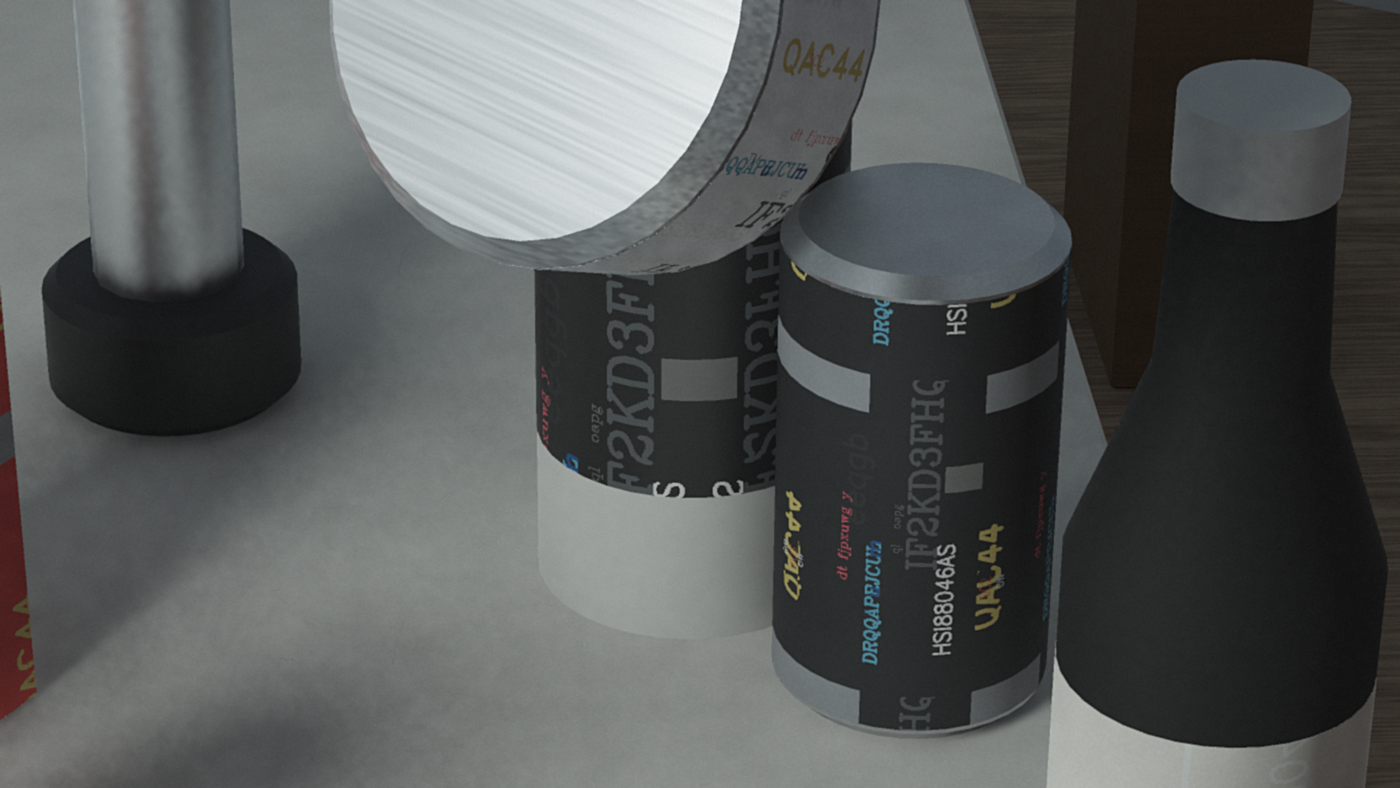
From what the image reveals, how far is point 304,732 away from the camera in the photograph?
35.68 inches

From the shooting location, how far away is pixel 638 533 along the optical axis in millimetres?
931

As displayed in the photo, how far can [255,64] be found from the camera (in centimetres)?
124.2

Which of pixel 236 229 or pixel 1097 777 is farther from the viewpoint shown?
pixel 236 229

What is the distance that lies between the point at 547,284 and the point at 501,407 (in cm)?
12.9

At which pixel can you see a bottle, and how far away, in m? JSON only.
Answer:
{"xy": [1230, 481], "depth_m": 0.684}

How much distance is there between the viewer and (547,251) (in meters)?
0.577

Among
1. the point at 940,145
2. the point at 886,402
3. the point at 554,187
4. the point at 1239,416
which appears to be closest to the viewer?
the point at 554,187

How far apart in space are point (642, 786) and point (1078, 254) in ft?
6.934

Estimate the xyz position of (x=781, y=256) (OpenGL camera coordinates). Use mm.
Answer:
(18, 31, -872)

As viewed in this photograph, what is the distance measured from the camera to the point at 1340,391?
2839 millimetres

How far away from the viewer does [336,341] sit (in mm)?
1077

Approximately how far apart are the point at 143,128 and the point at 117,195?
2.2 cm

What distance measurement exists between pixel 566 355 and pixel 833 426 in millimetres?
82

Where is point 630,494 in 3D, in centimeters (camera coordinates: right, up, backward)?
(-1.7, -2.4, -92.6)

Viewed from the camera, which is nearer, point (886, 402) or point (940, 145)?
point (886, 402)

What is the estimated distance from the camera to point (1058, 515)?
0.997 metres

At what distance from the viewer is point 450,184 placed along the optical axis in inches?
23.06
